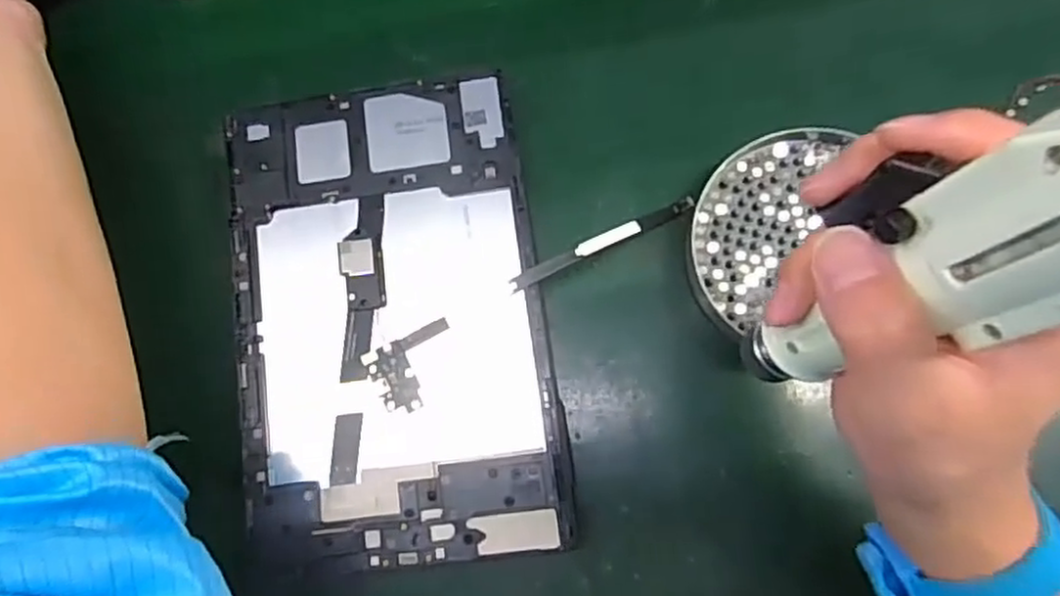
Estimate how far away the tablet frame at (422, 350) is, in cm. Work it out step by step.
Endpoints: (400, 86), (400, 570)
True size: about 23.6 cm
Size in pixels = 570 - 86 = 484 px
Focal length: about 710 px
Depth = focal length * true size / size in pixels = 710 * 23.6 / 484 = 34.6 cm
